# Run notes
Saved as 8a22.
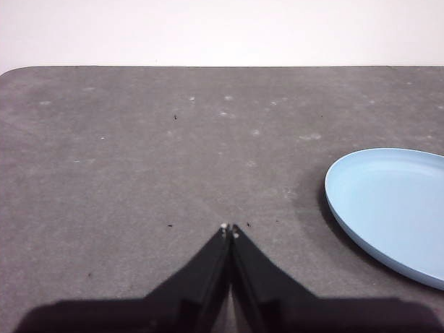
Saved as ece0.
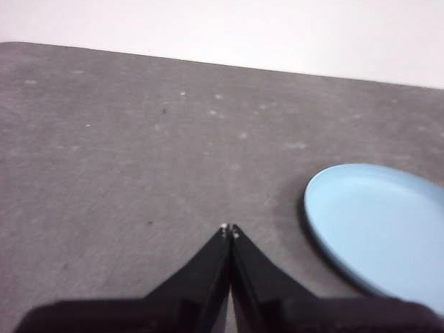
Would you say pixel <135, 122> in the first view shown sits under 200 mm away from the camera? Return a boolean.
false
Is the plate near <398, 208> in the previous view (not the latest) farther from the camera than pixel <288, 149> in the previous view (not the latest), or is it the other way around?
pixel <288, 149> in the previous view (not the latest)
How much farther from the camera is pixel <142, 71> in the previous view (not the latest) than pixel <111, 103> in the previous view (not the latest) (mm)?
150 mm
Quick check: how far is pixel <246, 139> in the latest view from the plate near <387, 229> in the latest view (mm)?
217 mm
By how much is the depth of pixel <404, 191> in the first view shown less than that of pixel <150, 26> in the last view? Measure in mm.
346 mm
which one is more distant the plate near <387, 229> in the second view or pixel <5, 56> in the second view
pixel <5, 56> in the second view
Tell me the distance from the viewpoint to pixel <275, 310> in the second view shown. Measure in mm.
58 mm
